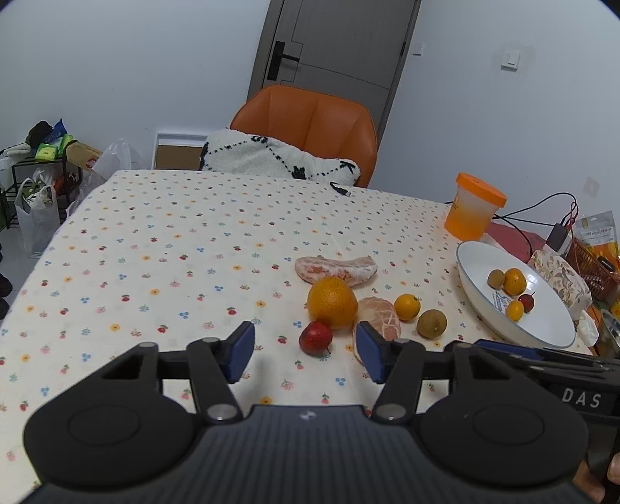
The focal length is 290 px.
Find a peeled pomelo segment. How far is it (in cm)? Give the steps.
Position in the image: (310, 270)
Edges: (295, 271), (376, 271)
Size in the image = 376 − 295 = 81 px
Real size ≈ 8.0 cm
Depth = focal length × real size ÷ size in the image = 290 × 8.0 ÷ 81 = 28.6 cm
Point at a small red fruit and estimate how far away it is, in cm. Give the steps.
Position in the image: (315, 338)
Edges: (306, 352), (325, 324)
Size in the image = √((325 − 306)² + (352 − 324)²) = 34 px
Real size ≈ 2.4 cm
Depth = focal length × real size ÷ size in the image = 290 × 2.4 ÷ 34 = 20.5 cm
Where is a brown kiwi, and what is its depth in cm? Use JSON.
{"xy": [431, 322], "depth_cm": 23.1}
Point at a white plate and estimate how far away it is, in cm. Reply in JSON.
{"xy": [547, 326], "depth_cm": 27.8}
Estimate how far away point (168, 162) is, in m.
1.373
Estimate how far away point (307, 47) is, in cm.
128.4
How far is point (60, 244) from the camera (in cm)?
21.6
